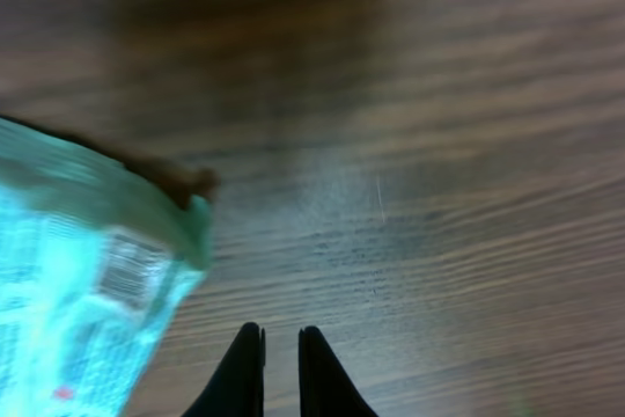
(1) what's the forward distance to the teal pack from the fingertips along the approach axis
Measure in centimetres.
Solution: 0.8
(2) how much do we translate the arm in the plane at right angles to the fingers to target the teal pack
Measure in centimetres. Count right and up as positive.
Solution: -5.6, +2.1
